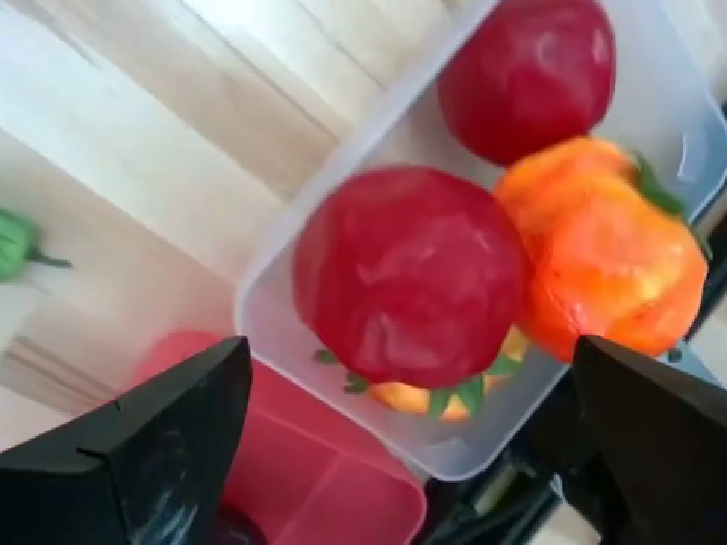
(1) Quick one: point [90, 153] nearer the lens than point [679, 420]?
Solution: no
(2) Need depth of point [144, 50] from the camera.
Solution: 18.5 centimetres
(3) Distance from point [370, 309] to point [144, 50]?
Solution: 13.7 centimetres
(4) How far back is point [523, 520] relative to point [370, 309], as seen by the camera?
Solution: 14.6 centimetres
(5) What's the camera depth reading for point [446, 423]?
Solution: 21.3 centimetres
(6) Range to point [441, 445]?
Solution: 20.8 centimetres
